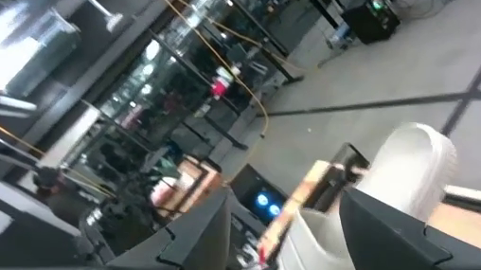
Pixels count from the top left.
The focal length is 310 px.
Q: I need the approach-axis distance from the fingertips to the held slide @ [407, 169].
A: 5.3 in
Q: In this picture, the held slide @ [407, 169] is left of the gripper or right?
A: right
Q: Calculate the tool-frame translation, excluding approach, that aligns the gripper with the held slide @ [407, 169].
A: right by 4.3 in, down by 2.0 in
